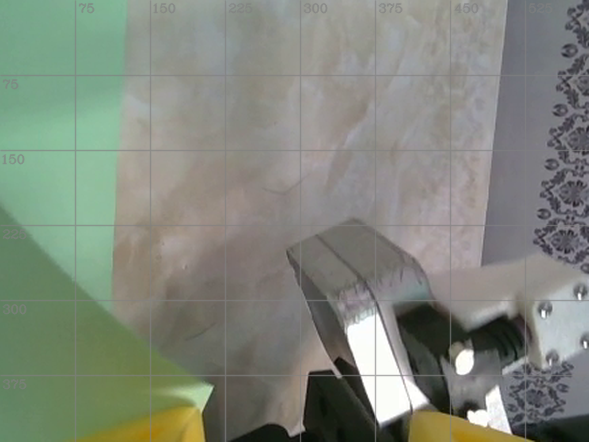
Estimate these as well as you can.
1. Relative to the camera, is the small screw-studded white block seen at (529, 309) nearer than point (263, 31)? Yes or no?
Yes.
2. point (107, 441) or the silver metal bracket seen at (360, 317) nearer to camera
point (107, 441)
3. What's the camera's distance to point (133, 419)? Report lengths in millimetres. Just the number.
83
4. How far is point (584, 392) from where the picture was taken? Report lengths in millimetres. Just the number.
668
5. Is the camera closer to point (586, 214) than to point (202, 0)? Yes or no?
No.
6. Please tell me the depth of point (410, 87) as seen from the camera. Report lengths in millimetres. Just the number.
294
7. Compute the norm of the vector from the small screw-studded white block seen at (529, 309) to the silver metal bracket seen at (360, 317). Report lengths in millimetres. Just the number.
35
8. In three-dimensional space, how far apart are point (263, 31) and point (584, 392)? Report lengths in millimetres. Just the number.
686
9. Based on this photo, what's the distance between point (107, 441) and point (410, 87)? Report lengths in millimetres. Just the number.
258
